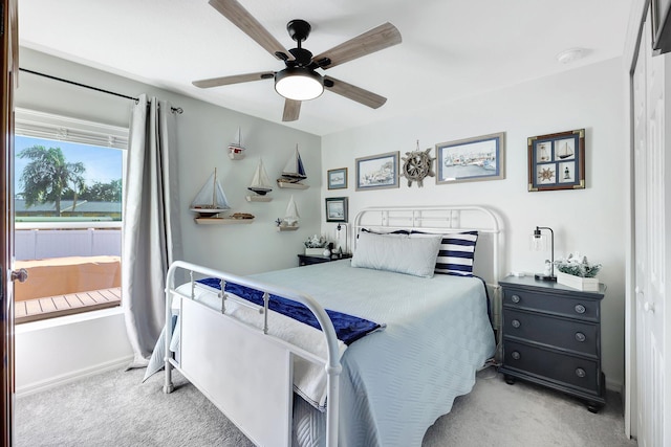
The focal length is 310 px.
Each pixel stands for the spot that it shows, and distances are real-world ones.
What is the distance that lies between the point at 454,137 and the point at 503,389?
85.6 inches

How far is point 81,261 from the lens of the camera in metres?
2.51

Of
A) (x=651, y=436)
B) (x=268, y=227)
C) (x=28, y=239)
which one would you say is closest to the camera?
(x=651, y=436)

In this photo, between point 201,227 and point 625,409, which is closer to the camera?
point 625,409

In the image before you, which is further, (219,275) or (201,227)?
(201,227)

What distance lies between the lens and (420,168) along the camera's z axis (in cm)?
323

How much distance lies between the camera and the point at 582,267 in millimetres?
2064

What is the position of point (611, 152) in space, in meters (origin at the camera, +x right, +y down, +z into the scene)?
(1.98, -0.51, 2.23)

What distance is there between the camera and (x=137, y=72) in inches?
97.1

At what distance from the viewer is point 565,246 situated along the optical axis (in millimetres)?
2412

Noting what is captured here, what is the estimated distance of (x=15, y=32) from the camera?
48.5 inches

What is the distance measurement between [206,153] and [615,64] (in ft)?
11.2

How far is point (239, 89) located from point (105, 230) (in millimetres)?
1661

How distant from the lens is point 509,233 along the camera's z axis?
8.79 ft

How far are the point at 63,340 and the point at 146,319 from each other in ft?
1.73

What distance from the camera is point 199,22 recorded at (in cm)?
183

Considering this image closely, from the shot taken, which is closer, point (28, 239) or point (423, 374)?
point (423, 374)

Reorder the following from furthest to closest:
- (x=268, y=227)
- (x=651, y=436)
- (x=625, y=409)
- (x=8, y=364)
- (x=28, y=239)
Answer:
(x=268, y=227) → (x=28, y=239) → (x=625, y=409) → (x=651, y=436) → (x=8, y=364)

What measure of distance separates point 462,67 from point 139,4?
2124mm

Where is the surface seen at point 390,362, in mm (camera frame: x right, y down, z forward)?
(236, 598, 1335)

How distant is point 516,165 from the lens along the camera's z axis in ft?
8.71

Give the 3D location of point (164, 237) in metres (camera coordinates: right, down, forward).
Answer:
(-1.44, 0.11, 2.62)

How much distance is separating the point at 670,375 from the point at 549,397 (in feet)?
4.89
